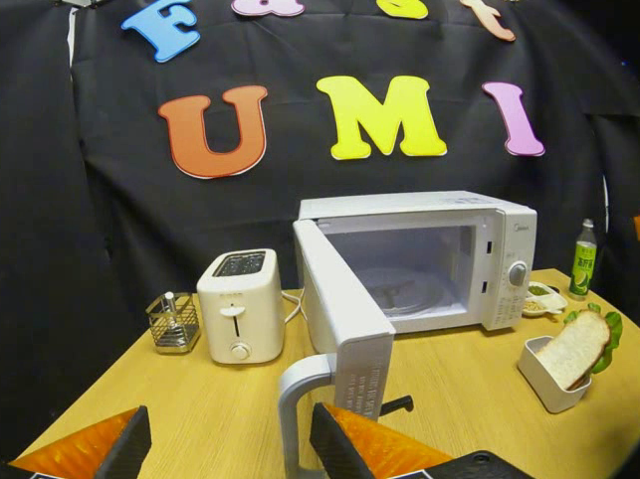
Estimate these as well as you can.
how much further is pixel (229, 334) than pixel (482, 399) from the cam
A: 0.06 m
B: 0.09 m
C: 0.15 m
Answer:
B
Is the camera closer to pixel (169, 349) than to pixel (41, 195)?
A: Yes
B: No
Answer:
A
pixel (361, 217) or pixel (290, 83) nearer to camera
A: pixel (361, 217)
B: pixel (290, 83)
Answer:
A
